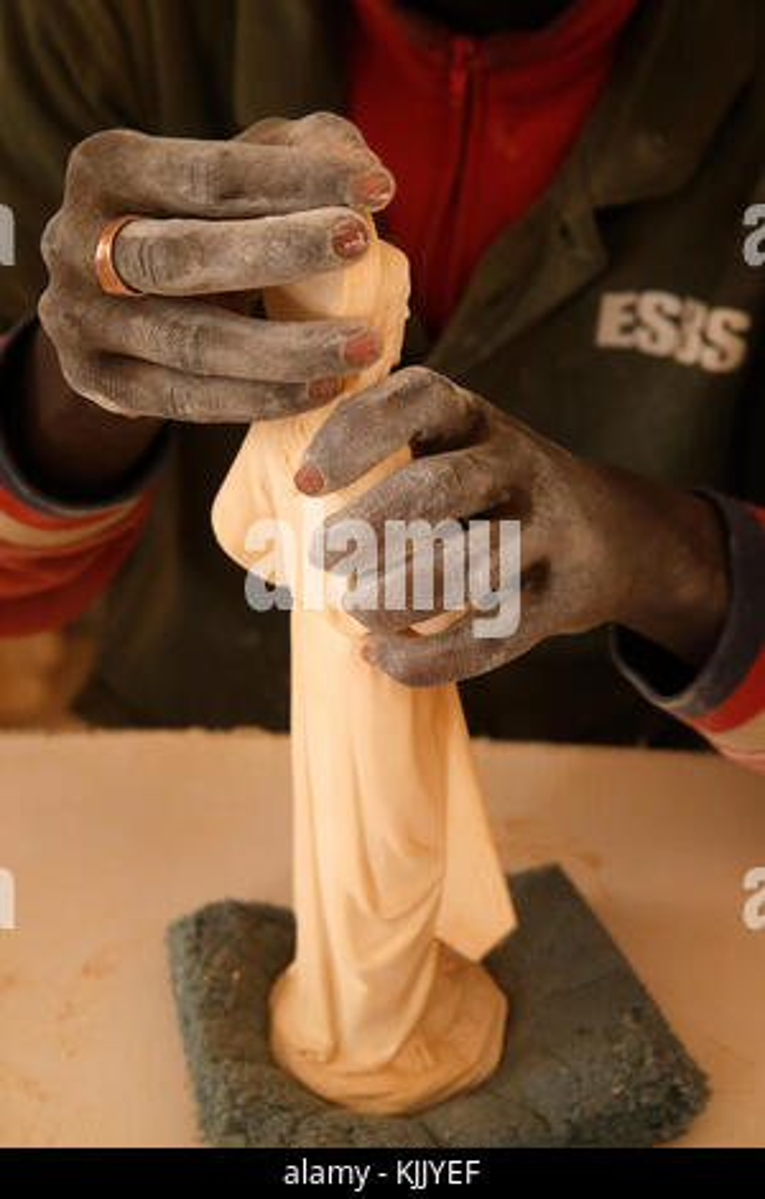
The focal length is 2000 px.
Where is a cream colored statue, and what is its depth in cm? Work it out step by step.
Position in the image: (368, 794)
Opposite edges: (307, 281), (414, 1108)
Apparent span = √((414 - 307)² + (1108 - 281)²) = 834 px
True span ≈ 22.5 cm
Depth = focal length · true span / apparent span = 2000 · 22.5 / 834 = 54.0 cm
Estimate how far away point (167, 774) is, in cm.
66.4
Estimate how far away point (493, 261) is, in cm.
59.7
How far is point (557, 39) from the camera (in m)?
0.57
